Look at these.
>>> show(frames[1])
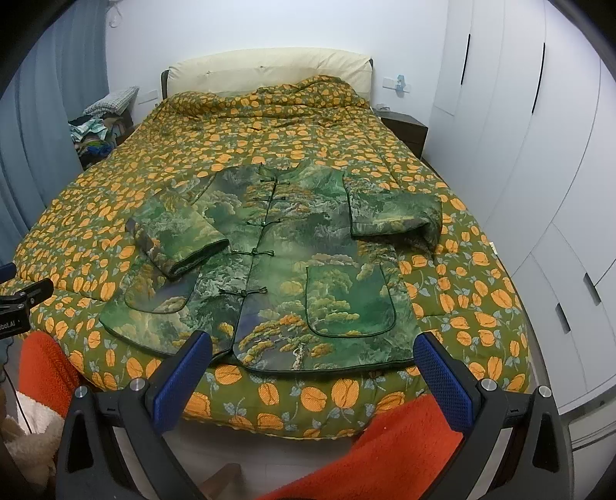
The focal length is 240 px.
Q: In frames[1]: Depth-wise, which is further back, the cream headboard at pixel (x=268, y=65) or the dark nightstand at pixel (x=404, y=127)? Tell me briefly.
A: The more distant is the dark nightstand.
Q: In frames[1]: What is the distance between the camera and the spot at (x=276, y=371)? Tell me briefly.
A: About 0.29 m.
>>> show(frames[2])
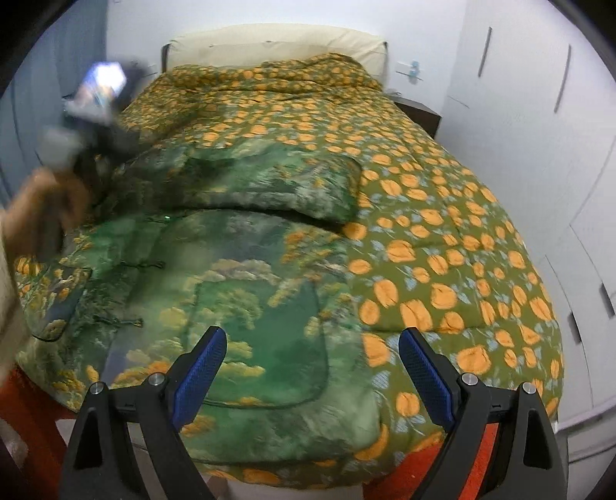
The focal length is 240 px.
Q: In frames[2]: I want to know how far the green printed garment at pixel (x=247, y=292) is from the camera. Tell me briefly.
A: Roughly 0.26 m.
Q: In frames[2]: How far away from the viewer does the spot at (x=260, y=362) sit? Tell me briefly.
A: I'd estimate 0.21 m.
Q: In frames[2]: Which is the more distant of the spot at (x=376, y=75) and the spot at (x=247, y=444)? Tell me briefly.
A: It would be the spot at (x=376, y=75).
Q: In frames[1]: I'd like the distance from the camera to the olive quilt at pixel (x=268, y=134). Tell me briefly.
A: Its depth is about 1.02 m.
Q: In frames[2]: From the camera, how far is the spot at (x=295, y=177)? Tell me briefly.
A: The camera is 0.37 m from the spot at (x=295, y=177).
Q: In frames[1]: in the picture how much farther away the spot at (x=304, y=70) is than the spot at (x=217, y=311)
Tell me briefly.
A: About 0.97 m further away.
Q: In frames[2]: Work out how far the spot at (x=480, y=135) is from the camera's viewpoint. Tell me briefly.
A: The depth is 1.19 m.
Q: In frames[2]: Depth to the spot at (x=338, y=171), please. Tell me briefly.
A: It's 0.38 m away.
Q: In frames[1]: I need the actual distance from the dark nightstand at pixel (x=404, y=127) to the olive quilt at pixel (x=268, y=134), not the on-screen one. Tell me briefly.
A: I get 1.20 m.
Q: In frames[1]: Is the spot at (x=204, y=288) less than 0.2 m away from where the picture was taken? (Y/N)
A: N
